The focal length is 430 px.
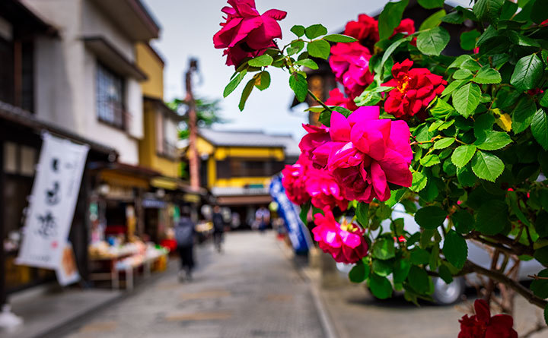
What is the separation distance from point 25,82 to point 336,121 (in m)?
12.8

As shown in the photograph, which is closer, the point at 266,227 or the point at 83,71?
the point at 83,71

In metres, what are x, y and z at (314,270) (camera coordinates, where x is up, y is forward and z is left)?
(-3.05, 13.12, -1.23)

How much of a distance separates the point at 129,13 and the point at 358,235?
14500mm

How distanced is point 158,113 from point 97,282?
31.0 ft

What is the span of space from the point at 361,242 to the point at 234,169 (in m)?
39.6

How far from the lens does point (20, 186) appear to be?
935 centimetres

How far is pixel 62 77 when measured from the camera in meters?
12.0

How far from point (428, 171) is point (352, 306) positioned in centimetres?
737

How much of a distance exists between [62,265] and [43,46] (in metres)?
6.36

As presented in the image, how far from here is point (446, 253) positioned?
1228 mm

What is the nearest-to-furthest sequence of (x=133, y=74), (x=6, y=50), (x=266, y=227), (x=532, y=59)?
(x=532, y=59) → (x=6, y=50) → (x=133, y=74) → (x=266, y=227)

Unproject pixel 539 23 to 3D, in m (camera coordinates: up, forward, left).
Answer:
(0.38, 1.15, -0.70)

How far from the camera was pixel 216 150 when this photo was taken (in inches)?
1593

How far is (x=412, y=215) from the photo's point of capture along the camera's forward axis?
4.61 ft

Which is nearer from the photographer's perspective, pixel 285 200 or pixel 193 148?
pixel 285 200

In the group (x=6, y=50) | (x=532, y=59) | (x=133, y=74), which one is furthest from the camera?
(x=133, y=74)

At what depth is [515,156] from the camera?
1188 mm

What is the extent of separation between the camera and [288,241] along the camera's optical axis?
2092 cm

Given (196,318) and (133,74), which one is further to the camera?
(133,74)

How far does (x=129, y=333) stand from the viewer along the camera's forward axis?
23.0 ft

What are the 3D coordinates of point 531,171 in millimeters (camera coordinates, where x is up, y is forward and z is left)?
(-6, 1180, -699)

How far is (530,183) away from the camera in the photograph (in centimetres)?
129
